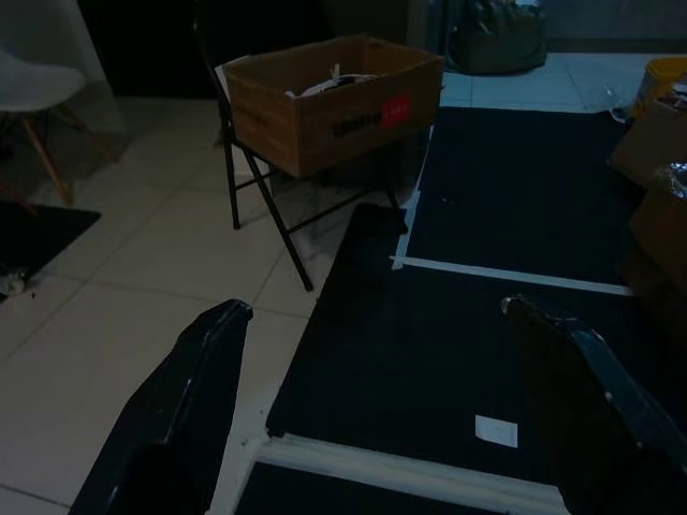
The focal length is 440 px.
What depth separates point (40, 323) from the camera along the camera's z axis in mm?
1227

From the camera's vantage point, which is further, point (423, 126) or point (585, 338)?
point (423, 126)

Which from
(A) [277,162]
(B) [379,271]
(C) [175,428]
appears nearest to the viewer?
(C) [175,428]

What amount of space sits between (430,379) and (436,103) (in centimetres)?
68.0

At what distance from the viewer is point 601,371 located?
2.85 inches

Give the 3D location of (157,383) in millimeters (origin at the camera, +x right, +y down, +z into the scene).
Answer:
(-33, 22, 75)

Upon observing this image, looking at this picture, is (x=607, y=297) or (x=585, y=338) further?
(x=607, y=297)

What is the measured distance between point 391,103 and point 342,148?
15.8 centimetres

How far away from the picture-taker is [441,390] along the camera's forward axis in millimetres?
1003

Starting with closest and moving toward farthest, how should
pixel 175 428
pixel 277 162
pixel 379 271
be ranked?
pixel 175 428 < pixel 277 162 < pixel 379 271

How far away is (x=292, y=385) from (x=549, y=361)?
0.998 m

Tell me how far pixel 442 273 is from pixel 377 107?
1.701 ft

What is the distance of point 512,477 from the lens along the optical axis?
0.869m

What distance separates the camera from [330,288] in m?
1.255

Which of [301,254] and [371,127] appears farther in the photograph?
[301,254]

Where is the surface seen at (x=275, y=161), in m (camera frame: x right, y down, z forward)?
(-0.169, -0.220, 1.014)

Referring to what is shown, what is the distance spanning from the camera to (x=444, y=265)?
4.276 feet

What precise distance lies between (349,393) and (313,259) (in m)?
0.475

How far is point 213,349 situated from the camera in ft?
0.268

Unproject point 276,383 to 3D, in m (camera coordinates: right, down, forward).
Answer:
(-0.171, 0.300, 1.044)

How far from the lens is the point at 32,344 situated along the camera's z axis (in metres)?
1.172

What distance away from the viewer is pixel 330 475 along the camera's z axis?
2.920ft
